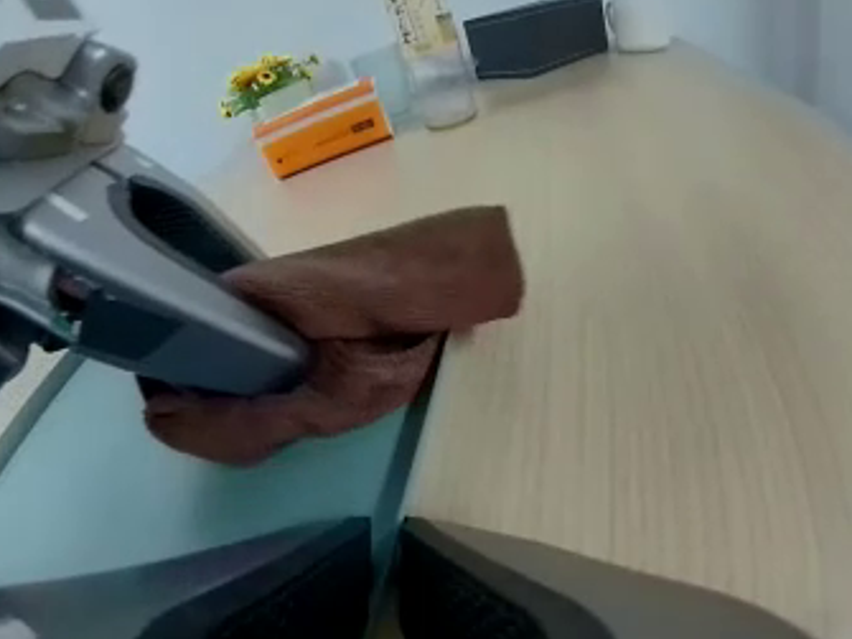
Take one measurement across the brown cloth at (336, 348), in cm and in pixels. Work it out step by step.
True span: about 6.7 cm
Endpoints: (303, 253), (362, 423)
Span in pixels = sqrt((362 - 303)^2 + (423 - 253)^2) = 180 px
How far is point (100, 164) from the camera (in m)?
0.11
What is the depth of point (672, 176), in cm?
20.4
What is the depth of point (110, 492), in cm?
16.5
